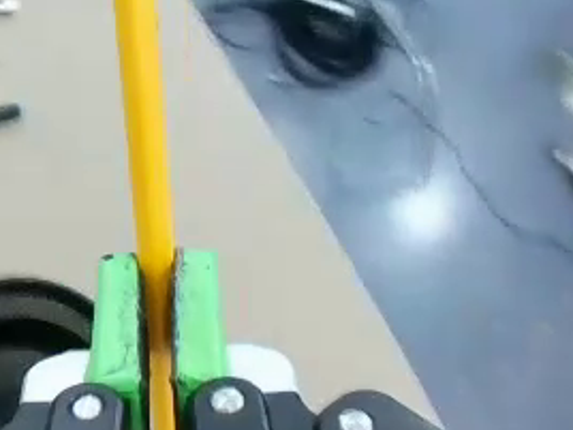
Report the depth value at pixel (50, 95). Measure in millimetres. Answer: 493
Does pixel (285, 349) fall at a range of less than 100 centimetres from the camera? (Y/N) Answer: Y.
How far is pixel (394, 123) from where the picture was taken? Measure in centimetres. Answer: 203.5
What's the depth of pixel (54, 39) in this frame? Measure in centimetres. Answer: 52.9
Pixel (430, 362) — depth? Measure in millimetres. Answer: 1567
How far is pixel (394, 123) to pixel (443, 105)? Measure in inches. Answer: 8.4
